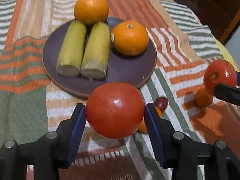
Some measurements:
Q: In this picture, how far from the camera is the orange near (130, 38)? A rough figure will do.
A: 23 centimetres
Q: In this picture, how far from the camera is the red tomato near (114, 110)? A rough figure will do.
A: 10 centimetres
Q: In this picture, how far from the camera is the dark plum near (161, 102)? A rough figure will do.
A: 19 centimetres
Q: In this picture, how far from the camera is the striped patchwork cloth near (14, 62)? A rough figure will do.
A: 22 centimetres
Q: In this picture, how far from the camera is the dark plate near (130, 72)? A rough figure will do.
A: 23 centimetres
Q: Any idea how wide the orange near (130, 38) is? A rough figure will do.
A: 6 centimetres
